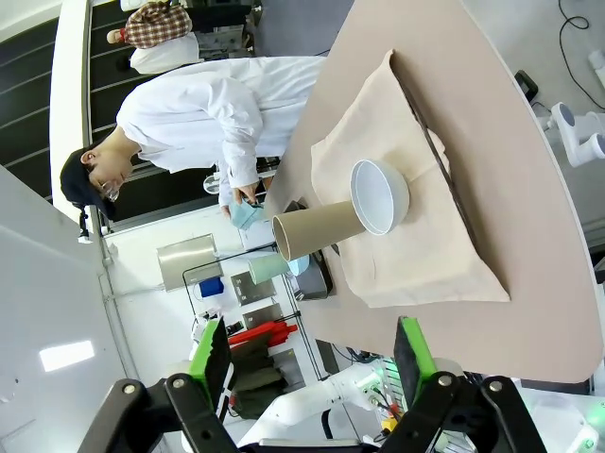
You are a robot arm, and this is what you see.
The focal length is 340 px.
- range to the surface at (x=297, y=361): 4.59 m.
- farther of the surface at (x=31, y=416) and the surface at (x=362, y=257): The surface at (x=31, y=416).
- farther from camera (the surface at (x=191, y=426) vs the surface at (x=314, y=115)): The surface at (x=314, y=115).
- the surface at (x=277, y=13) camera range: 2.75 m.
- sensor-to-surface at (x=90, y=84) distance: 4.21 m.
